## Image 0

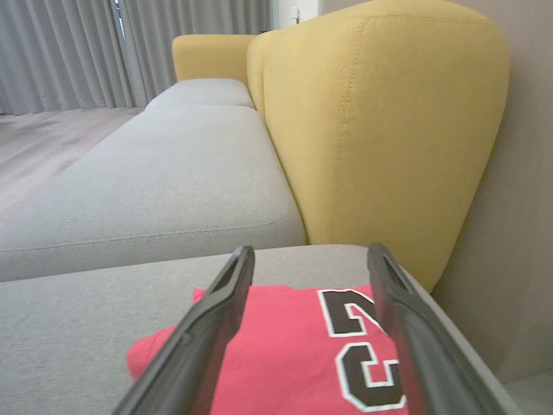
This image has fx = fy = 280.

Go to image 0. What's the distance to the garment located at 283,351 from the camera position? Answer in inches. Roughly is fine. about 8 inches
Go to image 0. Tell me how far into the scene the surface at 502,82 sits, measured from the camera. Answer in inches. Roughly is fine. about 15 inches
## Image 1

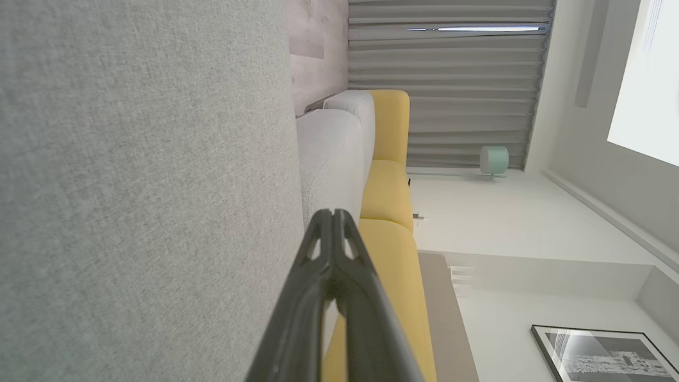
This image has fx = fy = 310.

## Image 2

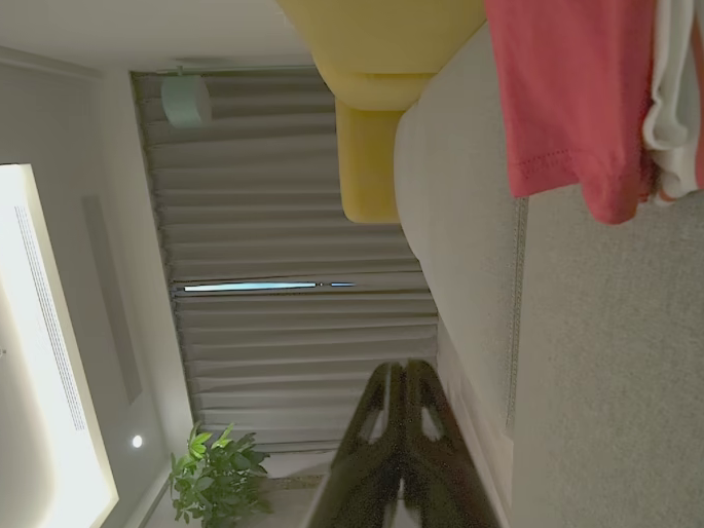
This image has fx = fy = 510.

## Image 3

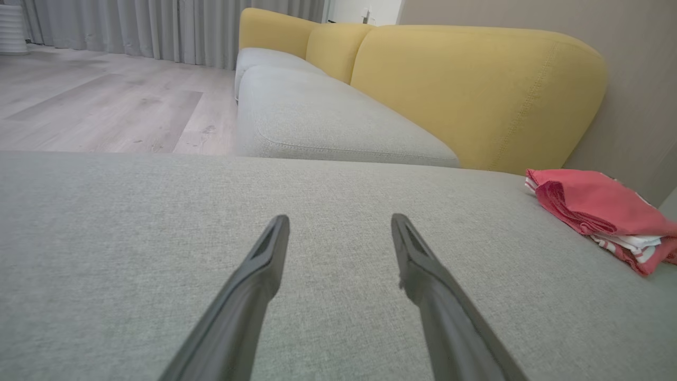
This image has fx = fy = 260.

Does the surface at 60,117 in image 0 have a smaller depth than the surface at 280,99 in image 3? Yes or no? no
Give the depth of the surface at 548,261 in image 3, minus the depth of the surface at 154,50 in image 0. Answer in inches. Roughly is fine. -113 inches
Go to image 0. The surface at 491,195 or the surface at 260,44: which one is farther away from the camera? the surface at 260,44
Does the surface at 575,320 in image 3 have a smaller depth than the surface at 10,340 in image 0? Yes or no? yes
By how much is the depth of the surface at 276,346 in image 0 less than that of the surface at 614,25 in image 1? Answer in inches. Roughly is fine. 94 inches
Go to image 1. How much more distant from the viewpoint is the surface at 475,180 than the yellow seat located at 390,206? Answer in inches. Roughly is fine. about 54 inches
